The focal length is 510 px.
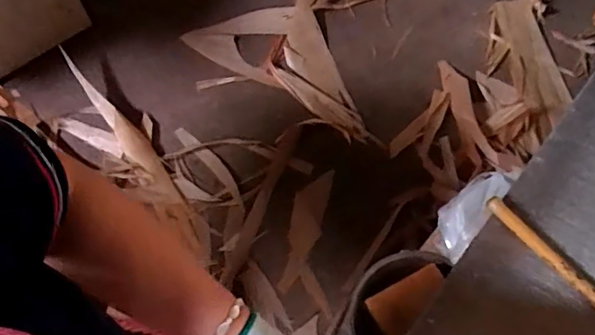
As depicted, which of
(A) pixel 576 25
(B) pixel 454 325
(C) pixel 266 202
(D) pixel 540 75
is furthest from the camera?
(A) pixel 576 25

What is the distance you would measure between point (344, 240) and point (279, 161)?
1.069 ft

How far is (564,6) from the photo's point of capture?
1.96 metres

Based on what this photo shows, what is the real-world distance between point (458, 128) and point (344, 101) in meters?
0.38

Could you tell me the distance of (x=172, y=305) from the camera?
385 millimetres

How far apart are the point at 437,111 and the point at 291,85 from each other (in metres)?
0.49

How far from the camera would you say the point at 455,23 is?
1.86 meters

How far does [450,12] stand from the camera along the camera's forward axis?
187.7 centimetres

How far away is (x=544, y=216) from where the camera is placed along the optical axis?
2.038 feet

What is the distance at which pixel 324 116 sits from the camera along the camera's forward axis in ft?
5.46

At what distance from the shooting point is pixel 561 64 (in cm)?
171.5

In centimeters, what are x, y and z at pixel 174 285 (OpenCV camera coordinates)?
(-9.3, 8.9, 38.7)

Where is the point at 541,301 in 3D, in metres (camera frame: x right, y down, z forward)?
(0.273, 0.151, 0.573)

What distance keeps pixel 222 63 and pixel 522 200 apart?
4.747 ft

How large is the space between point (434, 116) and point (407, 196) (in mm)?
317

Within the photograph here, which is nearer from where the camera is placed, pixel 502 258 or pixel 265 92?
pixel 502 258

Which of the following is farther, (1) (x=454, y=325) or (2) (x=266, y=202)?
(2) (x=266, y=202)

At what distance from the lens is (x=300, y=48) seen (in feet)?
5.89

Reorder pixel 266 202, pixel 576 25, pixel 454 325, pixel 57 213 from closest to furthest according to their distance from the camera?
pixel 57 213
pixel 454 325
pixel 266 202
pixel 576 25

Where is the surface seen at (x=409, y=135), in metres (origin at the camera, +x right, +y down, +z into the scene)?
(0.353, -0.099, 1.615)

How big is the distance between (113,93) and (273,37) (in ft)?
2.00

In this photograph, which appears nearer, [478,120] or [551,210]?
[551,210]

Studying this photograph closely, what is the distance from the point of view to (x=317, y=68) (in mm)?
1791
